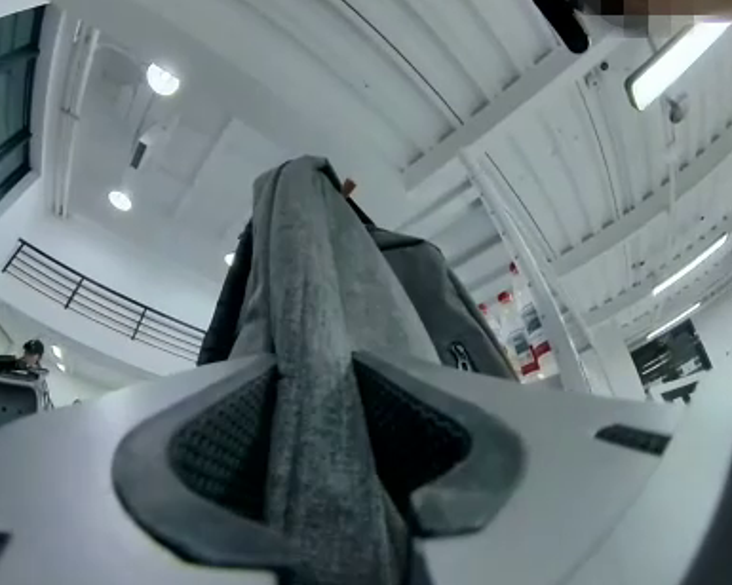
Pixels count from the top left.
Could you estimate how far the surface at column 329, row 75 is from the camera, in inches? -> It's about 51.3 in away.
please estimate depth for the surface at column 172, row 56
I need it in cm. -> Depth: 87.5 cm.
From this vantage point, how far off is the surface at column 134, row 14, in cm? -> Around 64.3 cm.
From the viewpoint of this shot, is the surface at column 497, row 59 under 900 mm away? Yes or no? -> No.
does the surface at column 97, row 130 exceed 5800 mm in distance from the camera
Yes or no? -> No.
